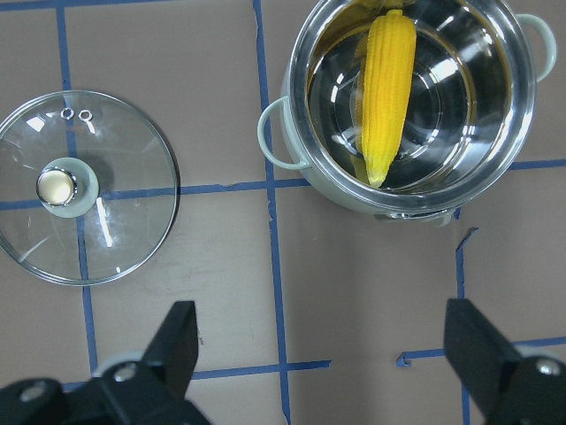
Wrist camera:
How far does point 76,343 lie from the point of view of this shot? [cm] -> Around 52.0cm
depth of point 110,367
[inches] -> Around 3.9in
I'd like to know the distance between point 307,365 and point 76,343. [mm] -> Around 294mm
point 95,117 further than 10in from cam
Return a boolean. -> True
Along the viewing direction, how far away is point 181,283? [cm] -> Around 52.3cm
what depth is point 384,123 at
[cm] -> Around 43.6cm
